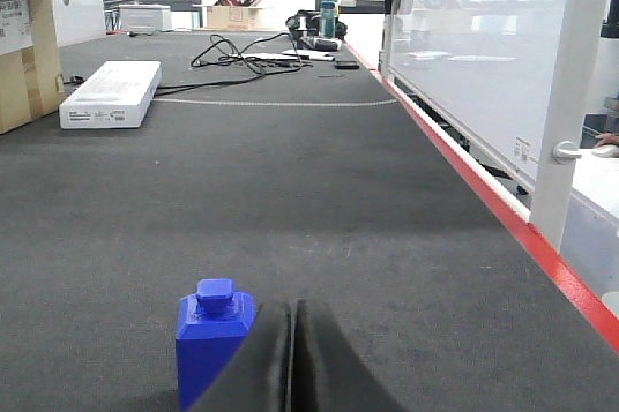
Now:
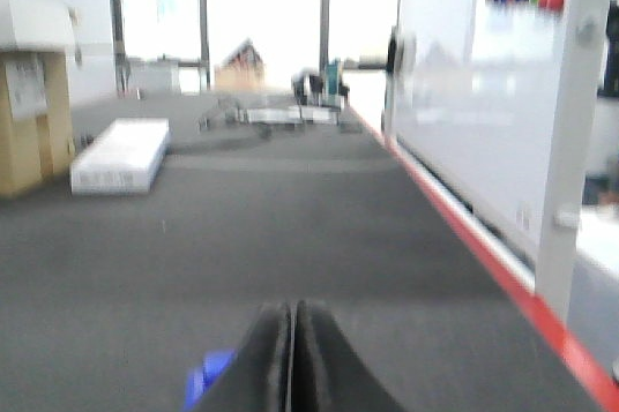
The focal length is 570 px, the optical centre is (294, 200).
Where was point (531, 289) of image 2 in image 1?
[526, 220]
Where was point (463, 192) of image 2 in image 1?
[460, 129]
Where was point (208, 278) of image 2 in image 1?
[202, 211]
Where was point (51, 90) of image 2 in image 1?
[37, 27]
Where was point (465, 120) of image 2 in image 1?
[465, 53]
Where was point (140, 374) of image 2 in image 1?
[134, 300]
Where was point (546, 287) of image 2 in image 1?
[541, 219]
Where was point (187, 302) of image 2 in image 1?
[181, 234]
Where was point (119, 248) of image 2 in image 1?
[111, 183]
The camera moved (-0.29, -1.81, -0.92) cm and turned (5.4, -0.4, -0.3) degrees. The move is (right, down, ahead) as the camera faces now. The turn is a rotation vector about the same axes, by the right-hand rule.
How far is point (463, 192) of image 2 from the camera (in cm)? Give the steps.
In image 1: (460, 129)
Lens distortion: small
Corrected for the turn = (460, 129) rotated by (-5.4, 0.4, 0.3) degrees = (463, 184)
Disparity in y = 184 - 192 = -8 px, too small to triangulate
Depth ≈ 103.9 cm
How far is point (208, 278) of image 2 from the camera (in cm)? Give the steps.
In image 1: (202, 211)
Lens distortion: small
Corrected for the turn = (202, 211) rotated by (-5.4, 0.4, 0.3) degrees = (205, 264)
Disparity in y = 264 - 278 = -14 px
Pixels from centre = 264 - 200 = 64 px
Depth = (focal length · move down - pixels from centre · move ahead) / disparity = (570 · (-1.81) - 64 · (-0.92)) / (-14) = (-1031.7 - (-58.88)) / (-14) = -972.82 / (-14) = 69.5 cm
